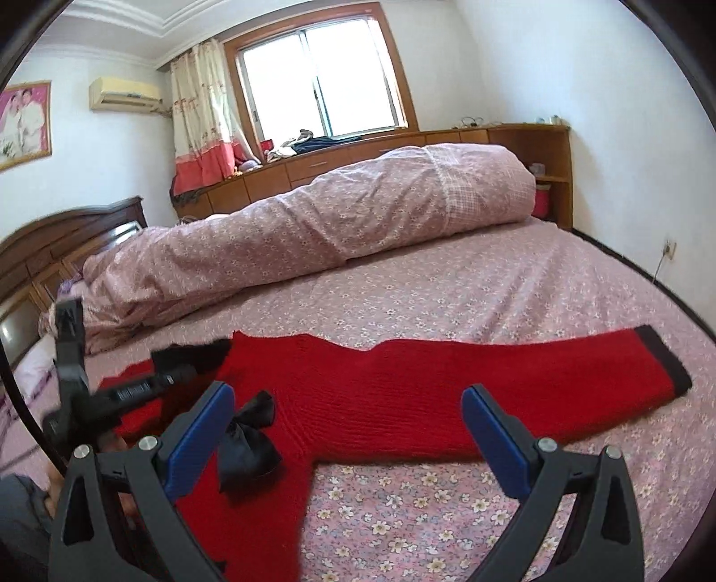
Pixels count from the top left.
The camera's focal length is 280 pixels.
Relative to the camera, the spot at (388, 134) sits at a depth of 207.5 centimeters.
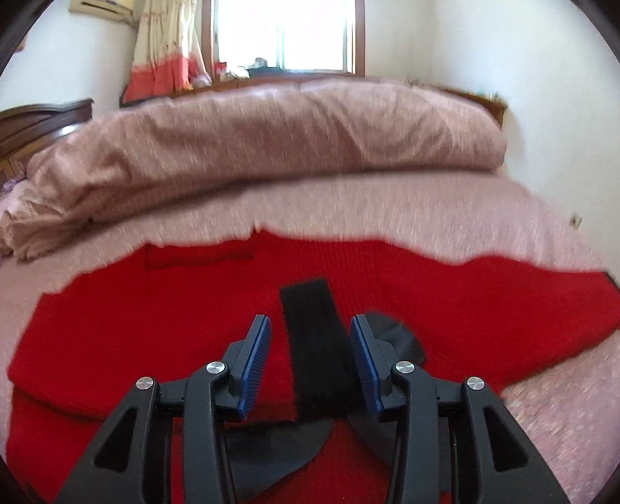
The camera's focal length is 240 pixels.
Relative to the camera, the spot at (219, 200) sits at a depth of 35.8 centimeters.
